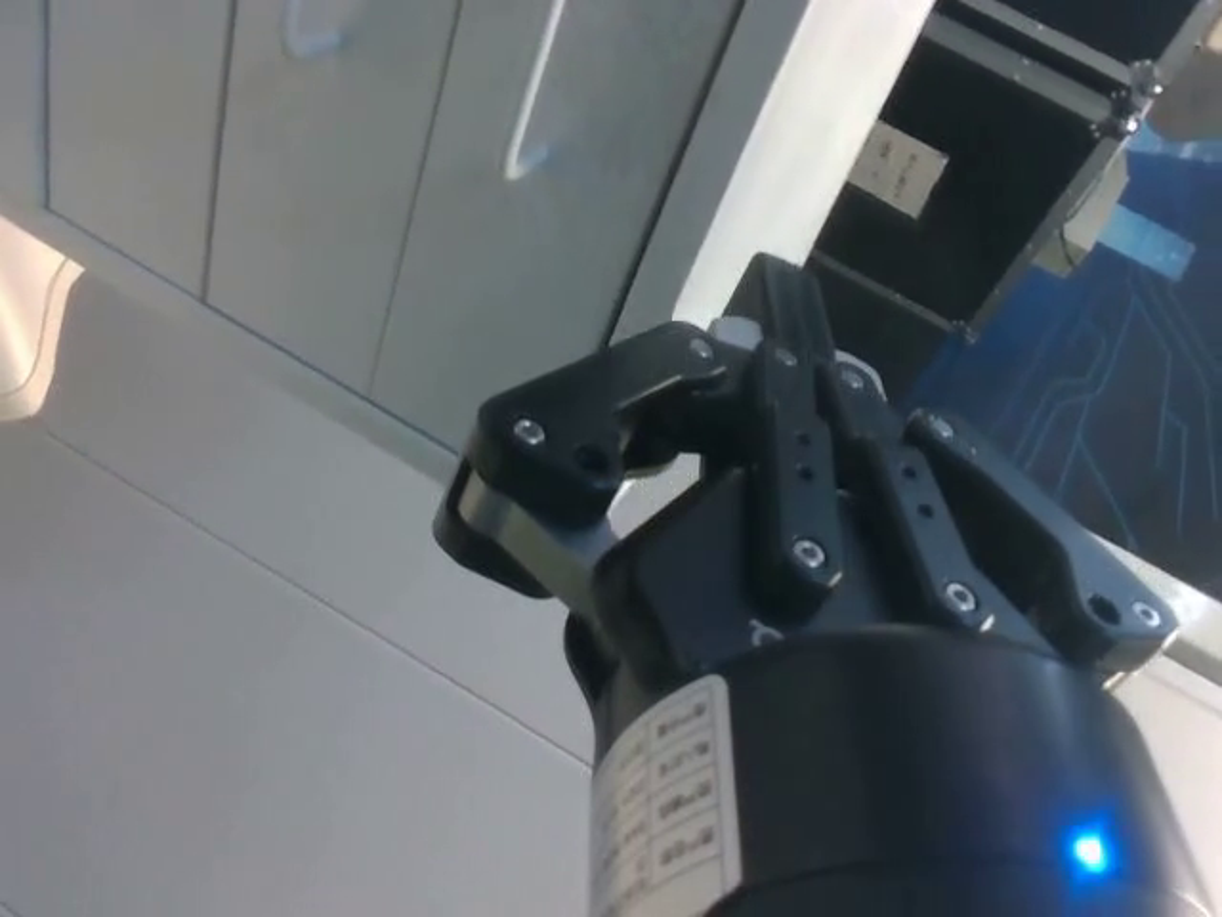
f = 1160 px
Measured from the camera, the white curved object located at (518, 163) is 14 in away.
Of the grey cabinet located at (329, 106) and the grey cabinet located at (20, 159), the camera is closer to the grey cabinet located at (329, 106).
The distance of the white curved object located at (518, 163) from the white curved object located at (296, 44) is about 3 in.
